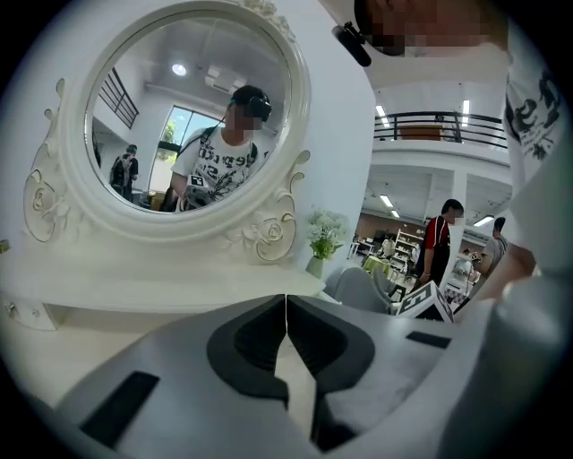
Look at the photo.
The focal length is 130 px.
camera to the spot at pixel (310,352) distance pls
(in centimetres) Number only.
7.2
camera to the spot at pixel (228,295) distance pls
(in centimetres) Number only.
20.3
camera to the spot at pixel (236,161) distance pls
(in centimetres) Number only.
26.3
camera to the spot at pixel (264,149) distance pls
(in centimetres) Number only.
28.3
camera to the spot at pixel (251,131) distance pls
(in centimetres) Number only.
26.3
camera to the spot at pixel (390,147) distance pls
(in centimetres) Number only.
209.7
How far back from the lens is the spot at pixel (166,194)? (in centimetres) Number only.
19.8
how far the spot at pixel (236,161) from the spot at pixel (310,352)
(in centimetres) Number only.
32.3
